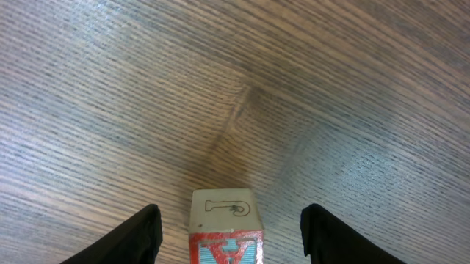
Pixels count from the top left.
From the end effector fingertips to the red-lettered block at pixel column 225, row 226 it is 0.5 centimeters.
